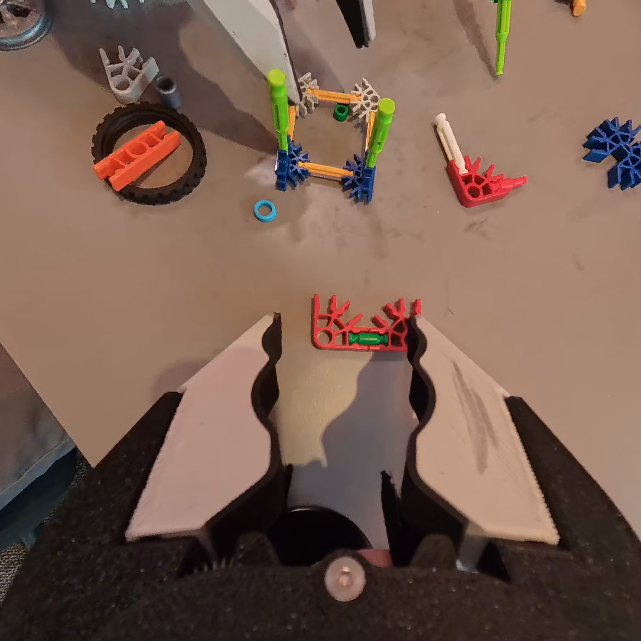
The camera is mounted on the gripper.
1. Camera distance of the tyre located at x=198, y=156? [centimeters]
16.5 centimeters
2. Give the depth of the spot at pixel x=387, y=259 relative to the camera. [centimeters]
16.6 centimeters
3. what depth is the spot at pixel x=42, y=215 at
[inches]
6.4 inches
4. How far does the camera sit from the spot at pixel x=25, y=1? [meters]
0.179 meters
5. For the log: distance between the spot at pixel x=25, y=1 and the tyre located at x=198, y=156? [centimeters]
10.2 centimeters
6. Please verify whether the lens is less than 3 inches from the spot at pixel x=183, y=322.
No
